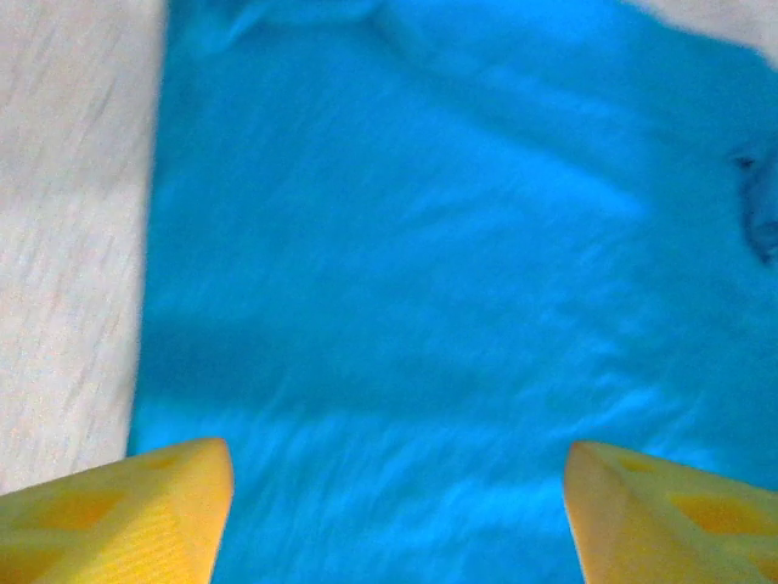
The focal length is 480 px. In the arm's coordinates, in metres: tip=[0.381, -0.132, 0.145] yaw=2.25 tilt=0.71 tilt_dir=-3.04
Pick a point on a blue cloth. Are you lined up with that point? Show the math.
Blue cloth: at (450, 254)
Where the gripper would land if lowered straight down: (274, 396)
Gap right in the image ≈ 0.089 m
Gap up in the image ≈ 0.070 m
Image right, in the arm's axes = (cos(yaw), sin(yaw)) = (cos(2.25), sin(2.25)) = (-0.628, 0.778)
Image up, in the arm's axes = (-sin(yaw), cos(yaw)) = (-0.778, -0.628)
Move = gap right × image right + gap up × image up = 0.089 × (-0.628, 0.778) + 0.070 × (-0.778, -0.628) = (-0.110, 0.025) m
Target = tip + move = (0.381, -0.132) + (-0.110, 0.025) = (0.271, -0.107) m
Length of the move = √((-0.110)² + 0.025²) = 0.113 m
Lined up (within 0.02 m)? 0.113 ≥ 0.02, so no
